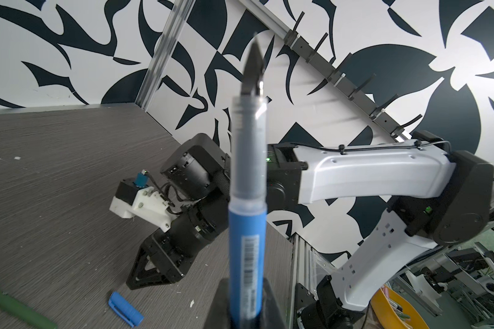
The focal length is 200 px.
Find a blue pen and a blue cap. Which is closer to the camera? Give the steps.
Blue pen: pixel (252, 145), depth ≈ 5.4 cm
Blue cap: pixel (120, 305), depth ≈ 29.5 cm
Compare the depths: 5.4 < 29.5
Closer: blue pen
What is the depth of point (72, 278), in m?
0.29
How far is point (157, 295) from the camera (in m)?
0.34
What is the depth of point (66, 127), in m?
0.46
